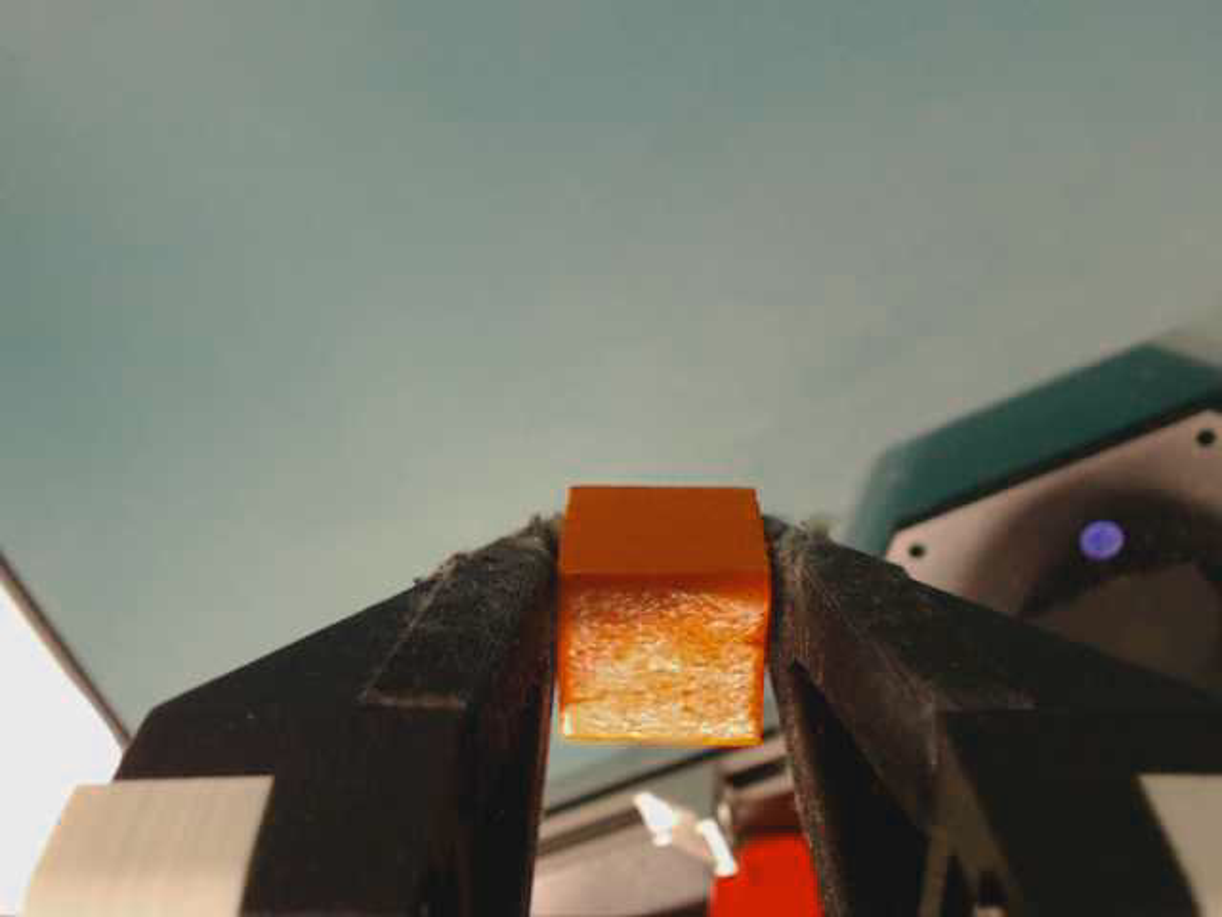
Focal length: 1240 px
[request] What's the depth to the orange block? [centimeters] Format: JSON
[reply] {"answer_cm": 13.2}
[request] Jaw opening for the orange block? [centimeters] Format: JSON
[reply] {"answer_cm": 2.2}
